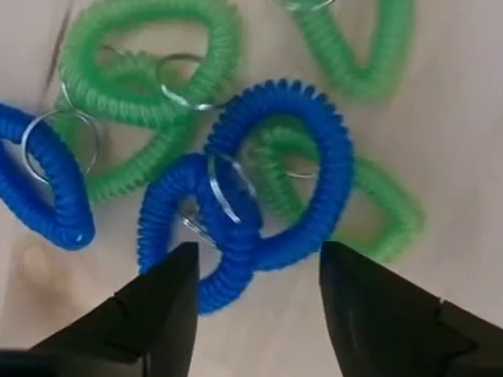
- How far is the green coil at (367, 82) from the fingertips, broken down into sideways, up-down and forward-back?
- 4 centimetres to the right / 4 centimetres up / 3 centimetres forward
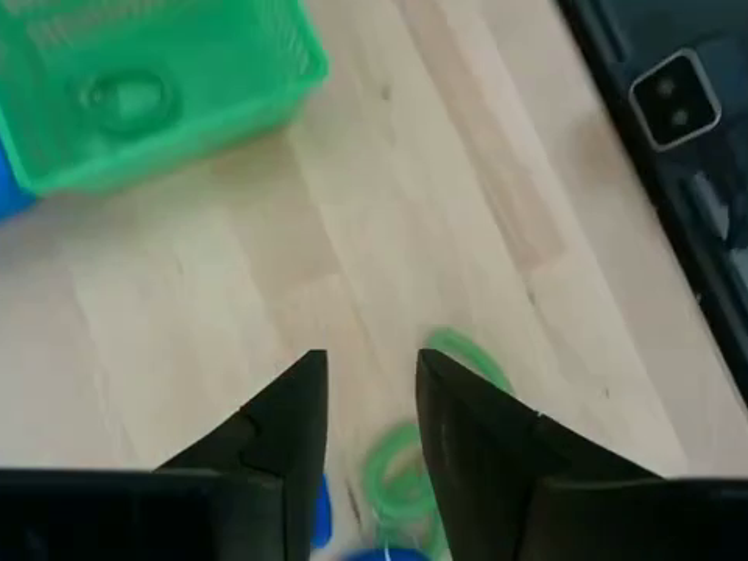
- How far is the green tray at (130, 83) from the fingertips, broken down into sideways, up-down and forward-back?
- 12 centimetres to the left / 7 centimetres up / 21 centimetres forward
